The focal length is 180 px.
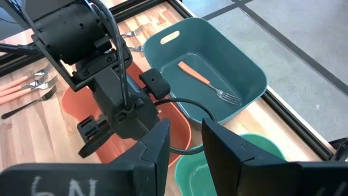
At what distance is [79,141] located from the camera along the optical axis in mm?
457

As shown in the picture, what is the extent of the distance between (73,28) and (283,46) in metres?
1.83

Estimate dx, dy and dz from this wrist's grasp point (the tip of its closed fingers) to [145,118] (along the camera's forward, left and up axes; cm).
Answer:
(10.5, 4.4, -0.8)

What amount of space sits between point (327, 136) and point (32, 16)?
5.231 feet

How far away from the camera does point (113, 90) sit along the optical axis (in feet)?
0.64

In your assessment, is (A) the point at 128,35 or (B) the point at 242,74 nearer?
(B) the point at 242,74

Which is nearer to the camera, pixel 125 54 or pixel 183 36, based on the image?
pixel 125 54

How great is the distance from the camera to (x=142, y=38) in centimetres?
60.9

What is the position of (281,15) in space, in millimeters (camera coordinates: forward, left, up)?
(1802, -1106, 835)

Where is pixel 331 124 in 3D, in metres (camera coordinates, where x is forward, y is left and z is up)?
(1.223, -1.099, -0.194)

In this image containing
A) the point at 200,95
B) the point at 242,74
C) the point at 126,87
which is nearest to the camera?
the point at 126,87

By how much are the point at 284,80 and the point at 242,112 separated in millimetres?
1210

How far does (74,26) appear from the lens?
0.608 ft

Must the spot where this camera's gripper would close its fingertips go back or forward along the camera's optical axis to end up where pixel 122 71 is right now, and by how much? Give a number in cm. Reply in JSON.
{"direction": "forward", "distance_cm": 7.9}

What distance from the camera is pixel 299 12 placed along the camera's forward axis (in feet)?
5.90

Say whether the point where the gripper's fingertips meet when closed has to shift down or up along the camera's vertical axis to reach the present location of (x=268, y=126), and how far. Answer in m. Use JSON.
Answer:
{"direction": "down", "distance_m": 0.054}

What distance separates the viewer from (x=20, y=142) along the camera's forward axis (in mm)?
471

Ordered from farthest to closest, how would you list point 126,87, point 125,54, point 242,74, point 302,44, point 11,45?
point 302,44 > point 11,45 > point 242,74 > point 125,54 > point 126,87

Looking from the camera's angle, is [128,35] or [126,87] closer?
[126,87]

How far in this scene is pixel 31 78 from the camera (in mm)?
570

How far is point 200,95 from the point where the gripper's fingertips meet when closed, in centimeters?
38.5

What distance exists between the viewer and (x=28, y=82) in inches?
22.23

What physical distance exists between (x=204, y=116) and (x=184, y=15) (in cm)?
38.6

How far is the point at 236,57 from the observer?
42.9cm

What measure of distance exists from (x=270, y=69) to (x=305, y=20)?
76.7 centimetres

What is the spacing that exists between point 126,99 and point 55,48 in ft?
0.30

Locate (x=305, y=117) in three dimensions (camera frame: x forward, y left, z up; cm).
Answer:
(125.8, -94.3, -14.8)
